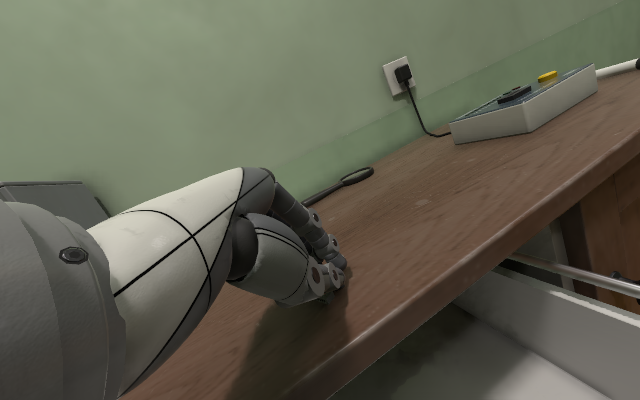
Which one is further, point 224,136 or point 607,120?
point 224,136

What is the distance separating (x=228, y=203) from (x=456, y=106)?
821mm

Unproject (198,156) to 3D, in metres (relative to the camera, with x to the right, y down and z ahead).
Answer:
(-0.271, -0.097, 0.503)

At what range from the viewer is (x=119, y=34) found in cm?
44.2

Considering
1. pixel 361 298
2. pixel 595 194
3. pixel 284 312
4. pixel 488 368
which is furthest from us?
pixel 488 368

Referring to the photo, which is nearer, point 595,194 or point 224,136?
point 595,194

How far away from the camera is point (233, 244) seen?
7.9 centimetres

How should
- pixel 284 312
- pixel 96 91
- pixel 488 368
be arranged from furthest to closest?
pixel 96 91, pixel 488 368, pixel 284 312

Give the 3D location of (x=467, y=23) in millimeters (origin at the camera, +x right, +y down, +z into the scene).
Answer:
(451, -539, 690)

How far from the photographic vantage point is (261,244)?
3.34 inches

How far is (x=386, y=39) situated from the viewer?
614 mm

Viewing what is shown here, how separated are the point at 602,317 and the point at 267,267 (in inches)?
11.16

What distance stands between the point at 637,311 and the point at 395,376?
301 mm

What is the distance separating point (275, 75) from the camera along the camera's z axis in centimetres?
53.6

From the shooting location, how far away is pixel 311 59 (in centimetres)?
55.8

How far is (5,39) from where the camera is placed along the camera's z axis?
39.5 centimetres

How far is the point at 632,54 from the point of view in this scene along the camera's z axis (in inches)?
37.63

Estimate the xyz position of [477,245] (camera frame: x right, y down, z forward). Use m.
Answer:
(0.110, 0.032, 0.157)

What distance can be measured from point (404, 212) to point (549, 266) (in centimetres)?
13.4

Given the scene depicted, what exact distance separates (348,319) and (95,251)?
0.137 meters

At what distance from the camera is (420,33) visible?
2.111ft

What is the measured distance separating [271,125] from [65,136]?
391mm
